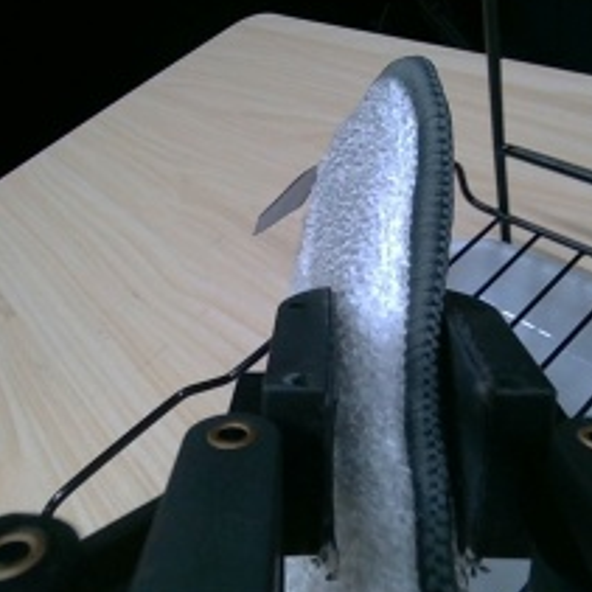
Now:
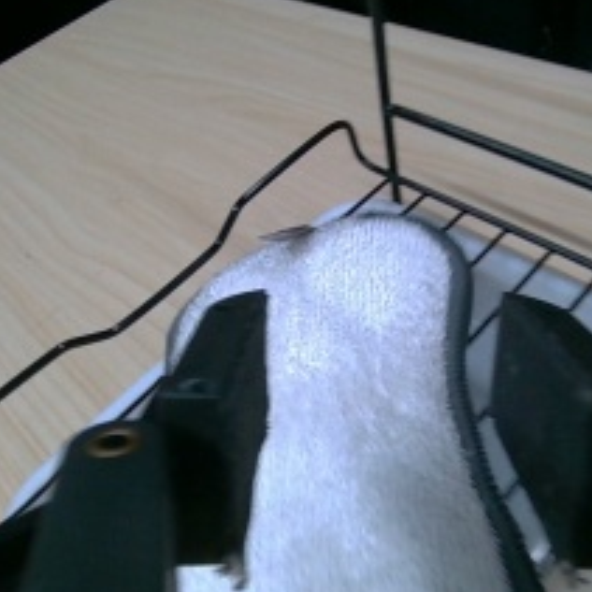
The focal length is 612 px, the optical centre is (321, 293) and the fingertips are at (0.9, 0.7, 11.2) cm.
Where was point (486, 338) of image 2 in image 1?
out of view
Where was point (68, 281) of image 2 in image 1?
[174, 321]
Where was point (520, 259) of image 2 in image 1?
out of view
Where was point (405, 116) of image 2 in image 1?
[518, 155]
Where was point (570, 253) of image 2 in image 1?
out of view
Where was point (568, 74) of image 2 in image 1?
out of view
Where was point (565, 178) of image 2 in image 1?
out of view
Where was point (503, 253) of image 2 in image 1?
out of view
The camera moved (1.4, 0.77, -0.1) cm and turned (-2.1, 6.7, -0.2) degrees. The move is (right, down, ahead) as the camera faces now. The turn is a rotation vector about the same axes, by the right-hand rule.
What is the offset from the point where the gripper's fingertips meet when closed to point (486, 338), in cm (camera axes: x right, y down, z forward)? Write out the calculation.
Same point in image 1: out of view, so can't triangulate
Estimated depth ≈ 19.9 cm
Right of the camera = (x - centre x) · depth / focal length = (486 - 321) · 19.9 / 612 = 5.4 cm
Down from the camera = (y - centre y) · depth / focal length = (338 - 293) · 19.9 / 612 = 1.5 cm
Offset = (right, down, depth) - fingertips = (5.4, 1.5, 19.9) - (0.9, 0.7, 11.2) = (4.5, 0.8, 8.7) cm
Between the fingers? no
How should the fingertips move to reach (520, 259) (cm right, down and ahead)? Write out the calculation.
Same point in image 1: out of view, so can't triangulate
Estimated depth ≈ 21.4 cm
Right of the camera = (x - centre x) · depth / focal length = (520 - 321) · 21.4 / 612 = 7.0 cm
Down from the camera = (y - centre y) · depth / focal length = (259 - 293) · 21.4 / 612 = -1.2 cm
Offset = (right, down, depth) - fingertips = (7.0, -1.2, 21.4) - (0.9, 0.7, 11.2) = (6.1, -1.9, 10.2) cm
Between the fingers? no
